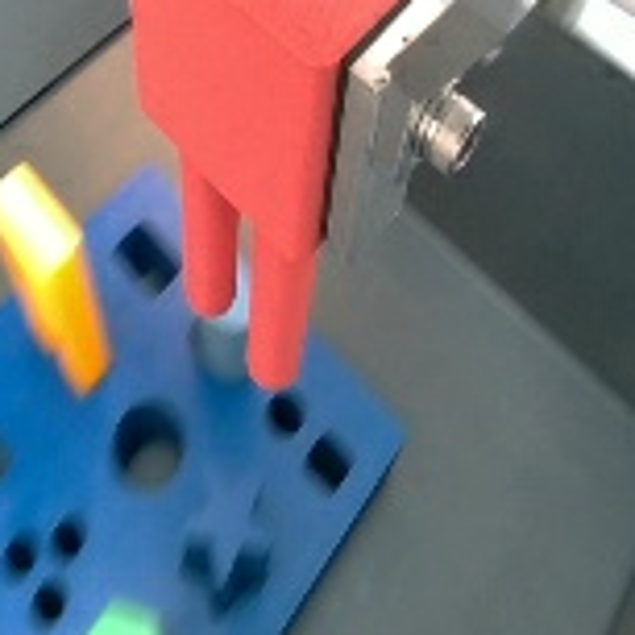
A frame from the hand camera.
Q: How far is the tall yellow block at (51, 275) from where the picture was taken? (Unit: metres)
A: 0.300
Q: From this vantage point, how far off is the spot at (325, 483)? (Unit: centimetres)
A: 42.8
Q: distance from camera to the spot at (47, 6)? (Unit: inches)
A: 20.6
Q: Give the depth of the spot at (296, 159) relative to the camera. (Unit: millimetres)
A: 115
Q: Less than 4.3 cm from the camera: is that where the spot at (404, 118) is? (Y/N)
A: N
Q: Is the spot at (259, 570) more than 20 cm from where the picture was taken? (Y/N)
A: Y
